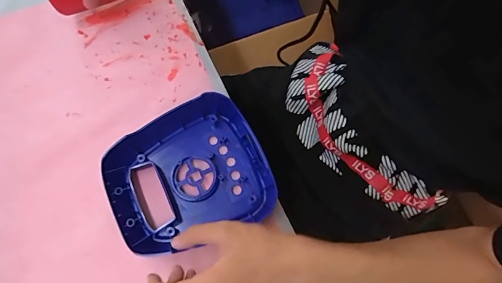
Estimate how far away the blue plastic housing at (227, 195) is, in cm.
41.6
